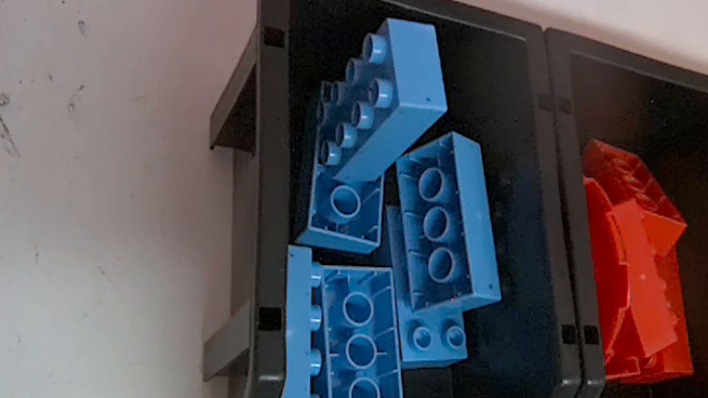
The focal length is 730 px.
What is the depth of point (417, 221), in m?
0.30
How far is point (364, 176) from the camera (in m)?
0.30
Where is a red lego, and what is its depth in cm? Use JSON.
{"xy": [639, 224], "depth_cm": 31.3}
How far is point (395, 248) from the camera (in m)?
0.30
